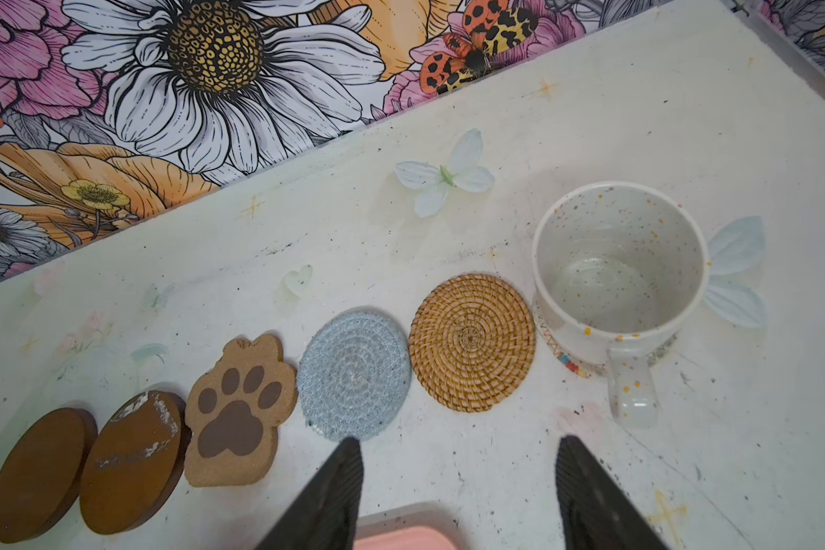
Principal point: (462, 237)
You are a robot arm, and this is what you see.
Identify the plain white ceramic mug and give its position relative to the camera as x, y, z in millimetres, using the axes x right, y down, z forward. (122, 0, 266)
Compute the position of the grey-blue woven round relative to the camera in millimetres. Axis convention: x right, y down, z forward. (-89, 96, 303)
